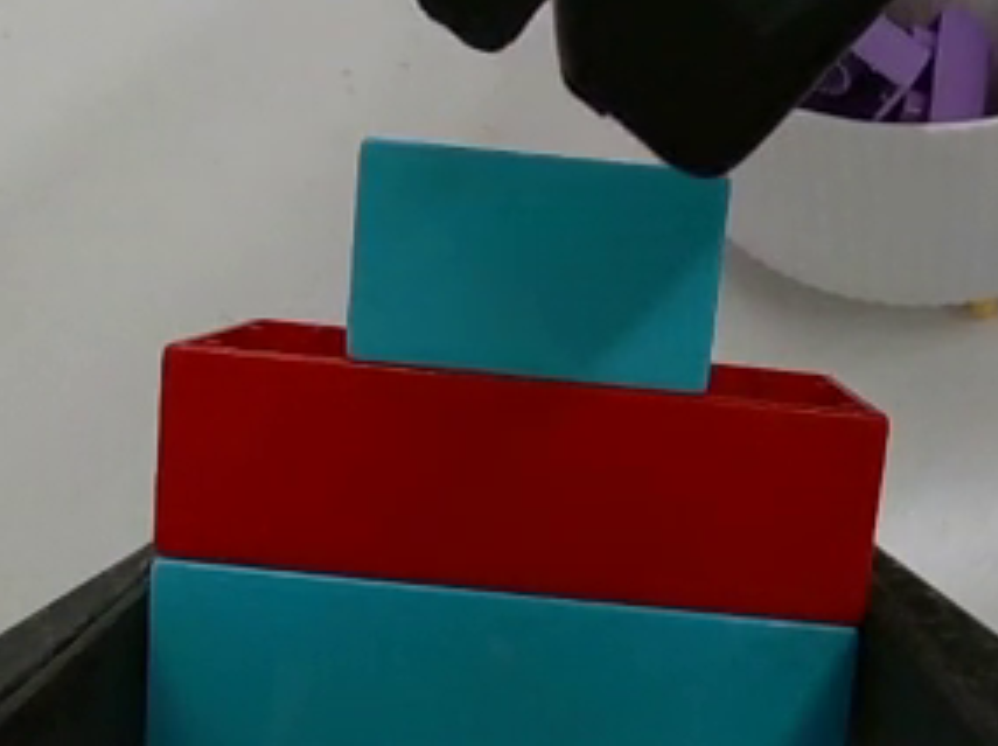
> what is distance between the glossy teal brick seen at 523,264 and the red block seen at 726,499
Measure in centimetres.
2.7 cm
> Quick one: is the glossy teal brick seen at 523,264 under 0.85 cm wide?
no
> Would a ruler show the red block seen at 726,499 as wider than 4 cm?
no
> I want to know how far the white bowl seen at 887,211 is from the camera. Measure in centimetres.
30.6 cm
